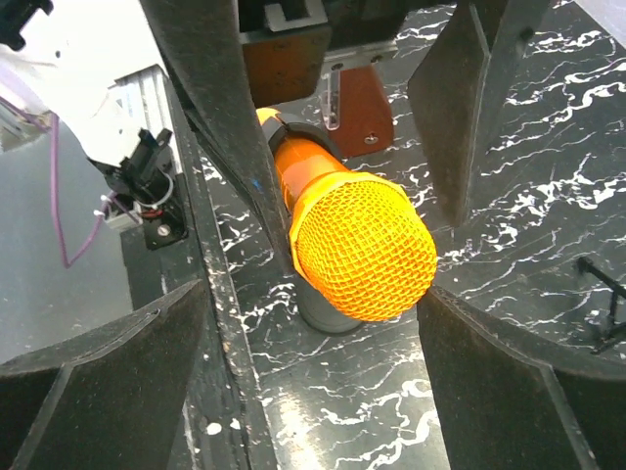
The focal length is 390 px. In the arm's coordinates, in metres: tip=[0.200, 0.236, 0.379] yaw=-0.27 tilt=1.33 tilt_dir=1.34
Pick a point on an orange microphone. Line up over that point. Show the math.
Orange microphone: at (362, 242)
Going straight down, the gripper lands at: (361, 384)
Gap right in the image ~ 0.022 m
Gap up in the image ~ 0.003 m
Image right, in the arm's axes = (cos(yaw), sin(yaw)) = (cos(-0.27), sin(-0.27)) = (0.964, -0.267)
Image up, in the arm's axes = (-sin(yaw), cos(yaw)) = (0.267, 0.964)
Move = gap right * image right + gap up * image up = 0.022 * (0.964, -0.267) + 0.003 * (0.267, 0.964) = (0.022, -0.003) m
Target = tip + move = (0.200, 0.236) + (0.022, -0.003) = (0.222, 0.233) m
Length of the move = sqrt(0.022**2 + (-0.003)**2) = 0.022 m
Lined up before the move (within 0.02 m)? 0.022 >= 0.02, so no
